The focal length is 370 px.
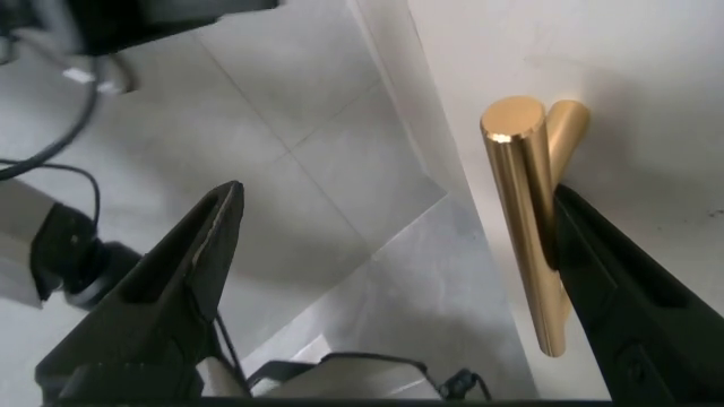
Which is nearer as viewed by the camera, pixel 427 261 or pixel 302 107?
pixel 302 107

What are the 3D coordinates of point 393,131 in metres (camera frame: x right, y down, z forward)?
(0.063, -0.138, 0.730)

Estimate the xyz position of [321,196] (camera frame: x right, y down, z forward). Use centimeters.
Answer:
(-8.1, -1.1, 76.0)

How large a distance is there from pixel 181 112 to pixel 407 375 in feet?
1.69

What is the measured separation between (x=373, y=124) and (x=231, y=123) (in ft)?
0.85

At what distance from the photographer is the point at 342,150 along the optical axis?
713 mm

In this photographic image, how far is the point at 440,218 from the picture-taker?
921 millimetres

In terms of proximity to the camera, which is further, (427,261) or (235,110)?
(427,261)

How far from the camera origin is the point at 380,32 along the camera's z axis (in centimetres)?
60.4

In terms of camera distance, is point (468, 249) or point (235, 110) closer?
point (235, 110)

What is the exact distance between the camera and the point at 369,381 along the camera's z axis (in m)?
0.53

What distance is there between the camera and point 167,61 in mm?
517

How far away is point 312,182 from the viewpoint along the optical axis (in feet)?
2.40

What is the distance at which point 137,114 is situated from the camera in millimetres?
548

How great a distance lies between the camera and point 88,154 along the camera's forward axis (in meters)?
0.56

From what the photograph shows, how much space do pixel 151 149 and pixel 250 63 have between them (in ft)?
0.69

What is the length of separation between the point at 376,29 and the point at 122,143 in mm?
436

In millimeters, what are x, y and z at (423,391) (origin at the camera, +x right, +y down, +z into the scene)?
(85, 259, 500)

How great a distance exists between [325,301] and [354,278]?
10.3 cm

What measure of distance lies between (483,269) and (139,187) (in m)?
0.69

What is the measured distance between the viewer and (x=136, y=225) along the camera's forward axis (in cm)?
64.9
